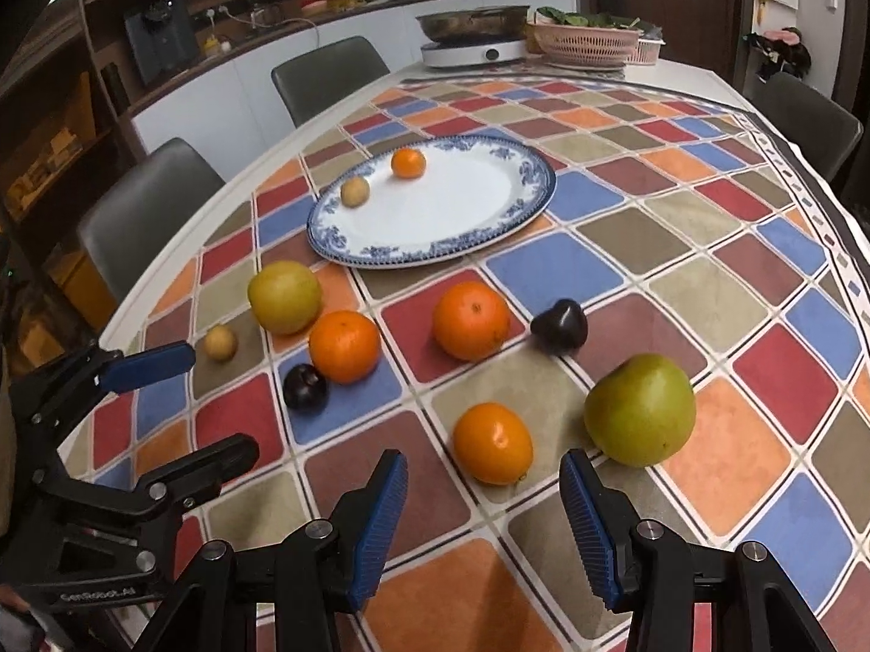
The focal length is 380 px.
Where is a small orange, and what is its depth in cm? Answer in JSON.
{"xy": [493, 442], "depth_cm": 14.9}
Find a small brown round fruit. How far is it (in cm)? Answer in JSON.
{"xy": [219, 343], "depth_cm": 21.3}
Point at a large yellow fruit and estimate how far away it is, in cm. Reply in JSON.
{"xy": [283, 291], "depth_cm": 20.2}
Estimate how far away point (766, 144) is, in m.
0.375
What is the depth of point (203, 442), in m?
0.189
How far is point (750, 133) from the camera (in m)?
0.394
